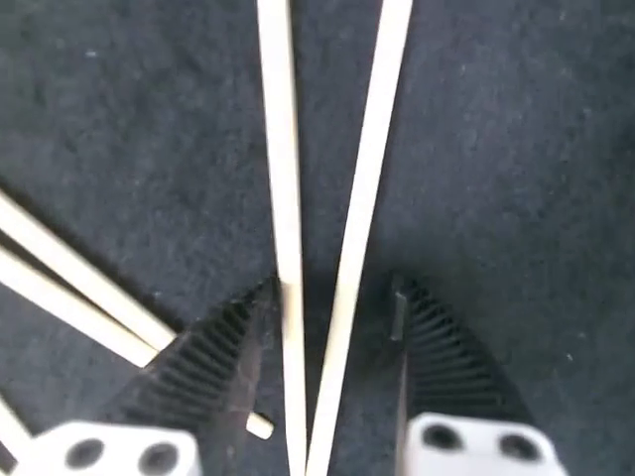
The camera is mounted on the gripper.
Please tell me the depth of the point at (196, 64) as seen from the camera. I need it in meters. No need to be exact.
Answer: Depth: 0.10 meters.
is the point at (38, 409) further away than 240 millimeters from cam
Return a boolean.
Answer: False
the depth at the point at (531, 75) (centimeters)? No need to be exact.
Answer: Depth: 10 centimeters.
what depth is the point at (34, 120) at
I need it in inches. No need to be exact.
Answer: Maybe 4 inches.
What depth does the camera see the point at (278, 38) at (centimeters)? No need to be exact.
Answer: 10 centimeters from the camera.
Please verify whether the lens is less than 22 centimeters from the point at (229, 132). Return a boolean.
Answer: True
